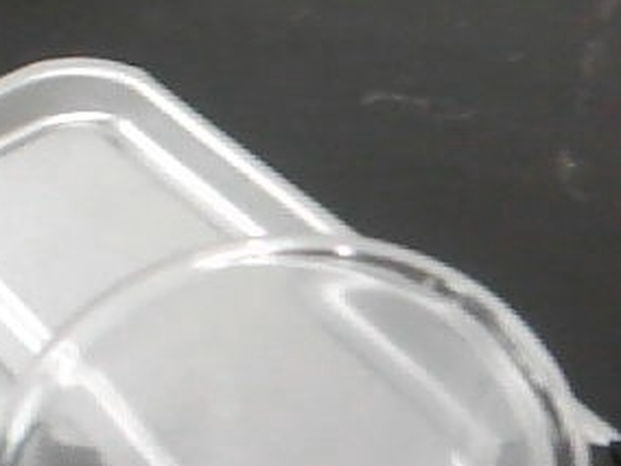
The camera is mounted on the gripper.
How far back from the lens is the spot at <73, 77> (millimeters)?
212
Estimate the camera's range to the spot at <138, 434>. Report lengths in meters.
0.123
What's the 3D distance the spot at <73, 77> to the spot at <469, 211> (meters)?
0.081
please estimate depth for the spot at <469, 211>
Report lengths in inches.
7.9
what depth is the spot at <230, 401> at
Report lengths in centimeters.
13.4
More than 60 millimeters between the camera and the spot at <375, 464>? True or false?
true
